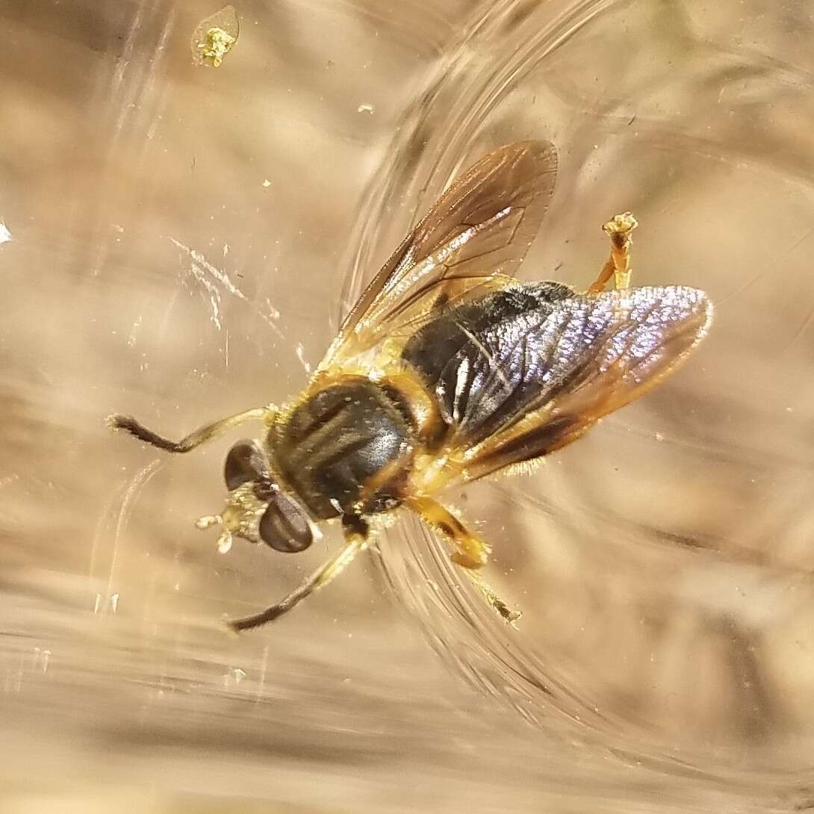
Input: Find the true width of the hoverfly seen at (446, 377). I need it in centimeters. A rough figure will do. Say it as you would aloud.
Output: One centimetre
Input: the depth at the hoverfly seen at (446, 377) in centimeters? A rough figure will do. Say it as you would aloud.
Output: Four centimetres
